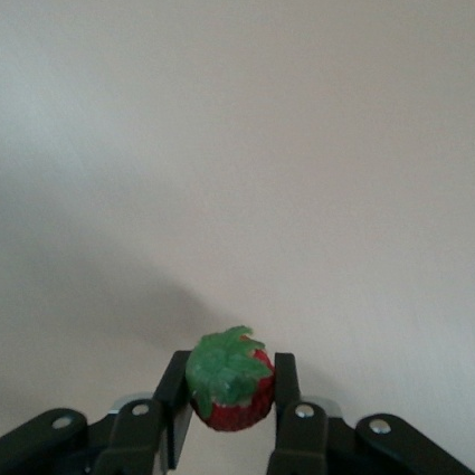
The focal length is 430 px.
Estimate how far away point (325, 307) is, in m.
0.211
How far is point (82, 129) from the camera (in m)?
0.212
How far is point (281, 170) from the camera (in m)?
0.216
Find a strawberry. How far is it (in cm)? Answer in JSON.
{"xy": [230, 386], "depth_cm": 12.7}
